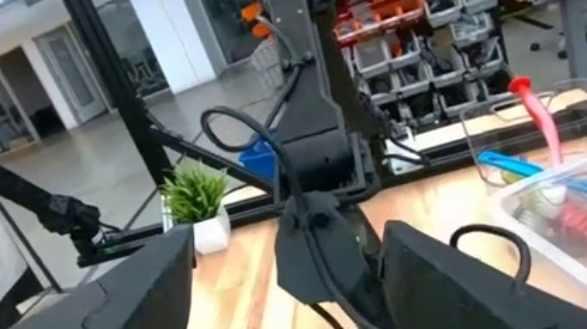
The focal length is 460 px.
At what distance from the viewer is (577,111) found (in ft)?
2.522

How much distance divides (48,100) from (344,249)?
216.87 inches

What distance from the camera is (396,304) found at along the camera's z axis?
0.099m

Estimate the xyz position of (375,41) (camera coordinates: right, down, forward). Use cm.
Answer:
(39.9, -61.7, 232.6)

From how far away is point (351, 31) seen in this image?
91.72 inches

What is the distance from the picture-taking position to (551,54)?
3.486 m

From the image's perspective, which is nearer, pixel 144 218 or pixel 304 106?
pixel 304 106

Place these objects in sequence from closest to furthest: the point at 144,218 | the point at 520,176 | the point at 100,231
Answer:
the point at 520,176 → the point at 100,231 → the point at 144,218

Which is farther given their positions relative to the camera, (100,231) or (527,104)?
(100,231)

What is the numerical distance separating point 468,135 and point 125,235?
0.707 meters

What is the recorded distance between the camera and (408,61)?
7.597 ft

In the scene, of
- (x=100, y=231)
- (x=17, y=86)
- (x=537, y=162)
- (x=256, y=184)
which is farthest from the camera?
(x=17, y=86)

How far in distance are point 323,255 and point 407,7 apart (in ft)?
7.128

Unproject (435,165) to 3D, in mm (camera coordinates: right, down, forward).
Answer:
(231, 1, 781)

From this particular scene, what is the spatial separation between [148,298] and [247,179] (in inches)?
29.39

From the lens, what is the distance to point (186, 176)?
0.772 m

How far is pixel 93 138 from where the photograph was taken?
16.866 feet

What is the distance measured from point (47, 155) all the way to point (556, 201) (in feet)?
18.019

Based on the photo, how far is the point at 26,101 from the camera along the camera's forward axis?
4.854 meters

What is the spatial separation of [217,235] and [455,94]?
1.914m

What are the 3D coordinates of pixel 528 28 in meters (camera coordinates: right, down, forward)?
(2.035, -1.191, 4.199)

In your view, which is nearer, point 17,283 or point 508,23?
point 17,283

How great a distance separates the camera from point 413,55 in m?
2.300
